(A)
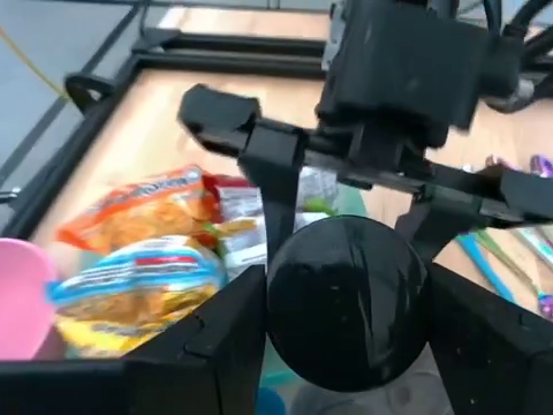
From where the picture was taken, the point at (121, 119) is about 530 mm away.
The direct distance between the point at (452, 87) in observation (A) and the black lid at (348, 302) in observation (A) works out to 88 mm.
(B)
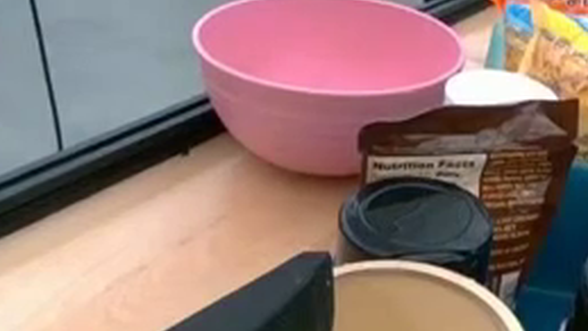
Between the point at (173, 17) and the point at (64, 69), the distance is 607 mm.
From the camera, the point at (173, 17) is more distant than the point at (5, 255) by 2768 mm.
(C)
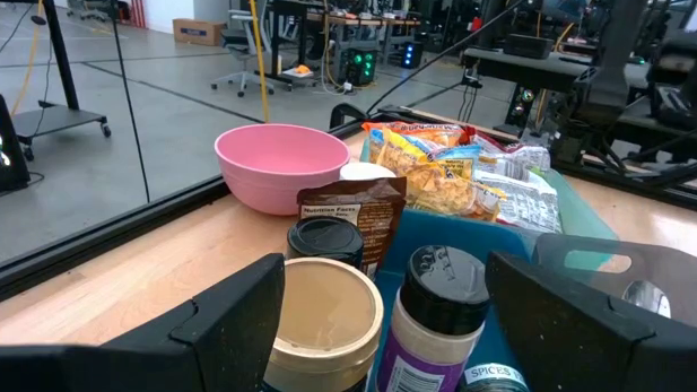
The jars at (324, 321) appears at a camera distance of 167 mm.
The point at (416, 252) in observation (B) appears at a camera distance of 198 mm.
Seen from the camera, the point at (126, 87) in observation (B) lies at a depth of 2568 mm.
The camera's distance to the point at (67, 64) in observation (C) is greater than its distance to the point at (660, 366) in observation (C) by 2579 mm.
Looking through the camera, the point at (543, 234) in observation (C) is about 307 mm away.
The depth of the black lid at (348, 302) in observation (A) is 84 mm.
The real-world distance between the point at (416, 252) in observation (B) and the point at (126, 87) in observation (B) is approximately 2452 mm.
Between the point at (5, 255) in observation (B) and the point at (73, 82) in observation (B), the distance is 2309 mm.
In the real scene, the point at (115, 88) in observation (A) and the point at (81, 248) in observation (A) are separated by 308 mm, point to point.
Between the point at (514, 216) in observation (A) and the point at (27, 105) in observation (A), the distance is 2452 mm.
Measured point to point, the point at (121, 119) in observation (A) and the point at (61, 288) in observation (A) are 328 mm apart.
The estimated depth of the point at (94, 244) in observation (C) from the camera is 323 mm.
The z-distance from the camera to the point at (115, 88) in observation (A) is 536 mm.
